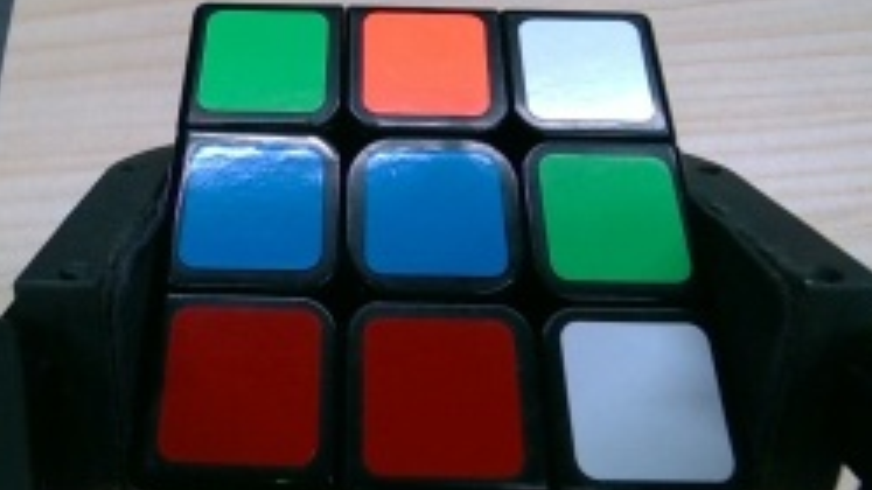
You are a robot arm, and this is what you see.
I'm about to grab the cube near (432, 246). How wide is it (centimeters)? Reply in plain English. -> Width-wise, the cube near (432, 246) comes in at 1.6 cm.
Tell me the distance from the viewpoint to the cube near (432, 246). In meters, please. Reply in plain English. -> The distance from the camera to the cube near (432, 246) is 0.079 m.
